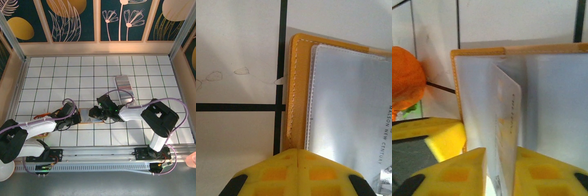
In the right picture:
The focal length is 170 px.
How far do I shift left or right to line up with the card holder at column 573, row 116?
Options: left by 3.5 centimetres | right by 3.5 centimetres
right by 3.5 centimetres
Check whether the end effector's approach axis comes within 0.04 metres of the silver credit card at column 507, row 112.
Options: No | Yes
Yes
